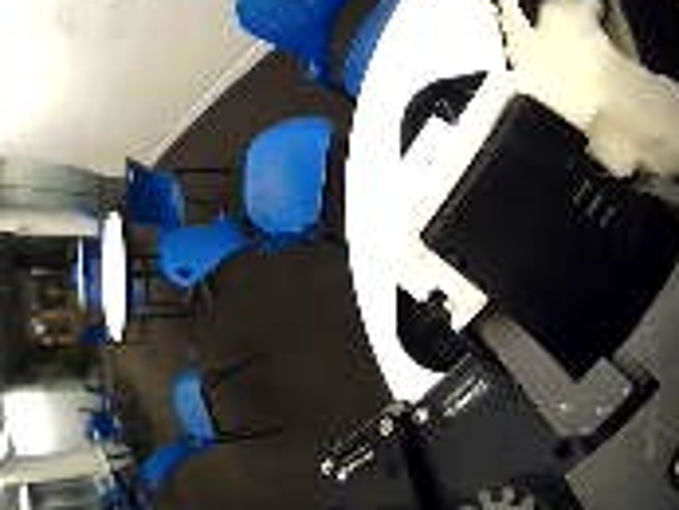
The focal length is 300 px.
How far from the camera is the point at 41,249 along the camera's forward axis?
4.717m

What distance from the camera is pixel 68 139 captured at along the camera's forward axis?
2.540 metres

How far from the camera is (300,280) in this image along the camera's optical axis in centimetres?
178.5

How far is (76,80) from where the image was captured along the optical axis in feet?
5.771

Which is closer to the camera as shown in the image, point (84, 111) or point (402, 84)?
point (402, 84)

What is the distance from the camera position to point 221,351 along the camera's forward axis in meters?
2.316

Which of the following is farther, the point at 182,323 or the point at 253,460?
the point at 182,323

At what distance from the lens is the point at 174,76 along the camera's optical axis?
2.168 m

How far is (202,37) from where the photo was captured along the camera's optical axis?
1816 mm

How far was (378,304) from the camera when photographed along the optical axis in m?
0.479

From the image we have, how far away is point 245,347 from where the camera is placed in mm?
2110

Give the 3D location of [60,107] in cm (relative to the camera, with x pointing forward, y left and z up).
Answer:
(200.5, 286.7, 146.0)

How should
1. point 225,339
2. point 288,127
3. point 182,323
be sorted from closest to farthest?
point 288,127 → point 225,339 → point 182,323

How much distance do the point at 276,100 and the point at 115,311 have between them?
2041 mm

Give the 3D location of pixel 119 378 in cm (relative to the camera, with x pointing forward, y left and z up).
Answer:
(455.9, 408.6, -249.3)

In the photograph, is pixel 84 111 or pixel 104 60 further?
pixel 84 111

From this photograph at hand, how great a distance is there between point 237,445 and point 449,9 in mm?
2860

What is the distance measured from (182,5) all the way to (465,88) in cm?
232.0

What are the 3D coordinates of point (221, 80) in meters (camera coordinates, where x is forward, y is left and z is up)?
(2.375, 1.100, 1.649)

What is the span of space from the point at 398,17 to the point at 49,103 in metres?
3.524

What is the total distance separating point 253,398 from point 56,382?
6044 mm

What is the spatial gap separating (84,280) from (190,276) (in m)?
5.557

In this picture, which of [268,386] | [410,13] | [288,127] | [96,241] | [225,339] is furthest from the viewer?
[96,241]
